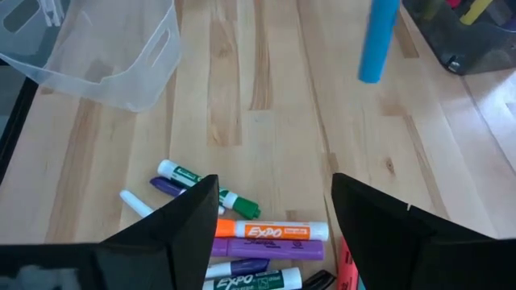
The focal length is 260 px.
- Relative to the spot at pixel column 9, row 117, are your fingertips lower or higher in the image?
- lower
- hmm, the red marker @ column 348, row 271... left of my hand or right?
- right
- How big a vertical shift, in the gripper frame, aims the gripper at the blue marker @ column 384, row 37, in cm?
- up: 6.1 centimeters
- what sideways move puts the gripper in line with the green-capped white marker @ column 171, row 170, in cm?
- left: 10.3 centimeters
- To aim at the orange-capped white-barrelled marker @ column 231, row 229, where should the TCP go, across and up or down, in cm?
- left: 3.5 centimeters; down: 11.5 centimeters
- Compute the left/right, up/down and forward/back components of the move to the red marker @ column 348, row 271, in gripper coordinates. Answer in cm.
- right: 7.5 centimeters; down: 14.1 centimeters; forward: 8.9 centimeters
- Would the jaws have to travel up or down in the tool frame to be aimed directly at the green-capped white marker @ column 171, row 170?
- down
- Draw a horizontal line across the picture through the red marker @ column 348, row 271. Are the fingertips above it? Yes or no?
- yes
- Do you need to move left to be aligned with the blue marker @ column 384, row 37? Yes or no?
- no
